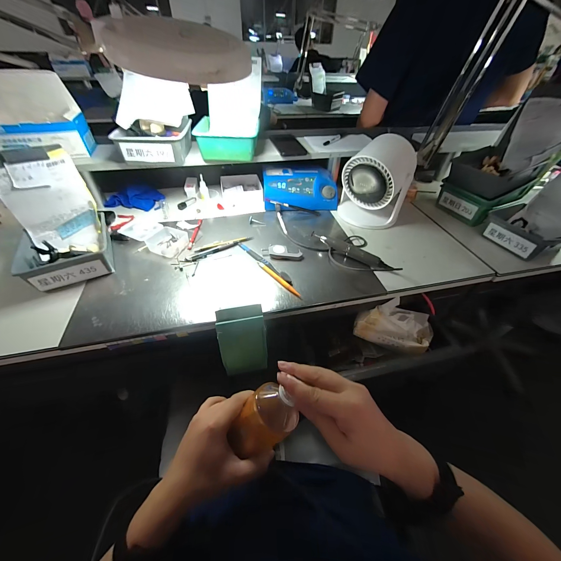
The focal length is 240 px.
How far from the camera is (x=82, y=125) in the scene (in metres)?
0.625

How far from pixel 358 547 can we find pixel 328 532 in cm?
3.9

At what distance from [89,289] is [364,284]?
1.927 ft

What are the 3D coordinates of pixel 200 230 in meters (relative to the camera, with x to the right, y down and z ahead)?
(-0.221, -0.138, 0.669)

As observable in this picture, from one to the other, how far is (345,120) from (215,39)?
149.7 cm

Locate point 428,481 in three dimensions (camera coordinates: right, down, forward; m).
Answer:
(0.151, 0.206, 0.248)

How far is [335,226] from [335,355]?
353mm

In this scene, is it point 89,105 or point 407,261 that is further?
point 89,105

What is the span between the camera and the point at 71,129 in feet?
1.956

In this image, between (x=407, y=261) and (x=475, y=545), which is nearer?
(x=475, y=545)

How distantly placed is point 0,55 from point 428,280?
9.708 ft

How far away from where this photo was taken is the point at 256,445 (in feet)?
1.010

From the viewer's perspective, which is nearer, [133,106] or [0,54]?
[133,106]

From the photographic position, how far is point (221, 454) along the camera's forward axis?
0.940ft

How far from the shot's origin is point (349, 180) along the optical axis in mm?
677

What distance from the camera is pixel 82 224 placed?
0.557m

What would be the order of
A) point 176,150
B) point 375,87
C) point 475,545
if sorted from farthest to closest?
point 375,87
point 176,150
point 475,545

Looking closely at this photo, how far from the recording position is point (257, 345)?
0.396 metres

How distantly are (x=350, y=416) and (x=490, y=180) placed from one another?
734 mm

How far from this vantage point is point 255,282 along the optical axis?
523 mm

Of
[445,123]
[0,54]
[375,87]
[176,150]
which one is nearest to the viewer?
[176,150]

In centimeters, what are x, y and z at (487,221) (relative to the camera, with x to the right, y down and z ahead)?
(55.4, -15.7, 64.7)

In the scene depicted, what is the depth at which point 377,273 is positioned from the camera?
553 millimetres
